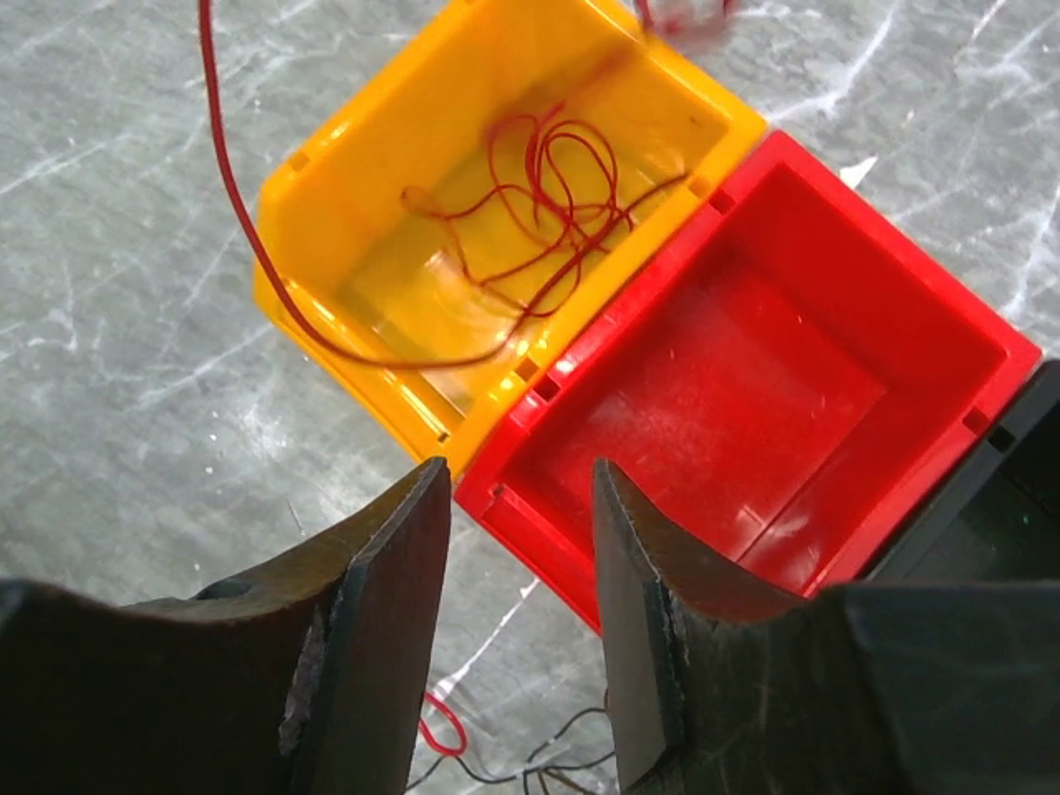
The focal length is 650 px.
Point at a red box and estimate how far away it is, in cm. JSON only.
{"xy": [792, 371], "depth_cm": 29.3}
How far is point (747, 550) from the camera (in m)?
0.283
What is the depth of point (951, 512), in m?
0.209
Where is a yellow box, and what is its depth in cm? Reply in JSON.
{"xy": [355, 257], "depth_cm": 29.7}
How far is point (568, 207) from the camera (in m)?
0.305
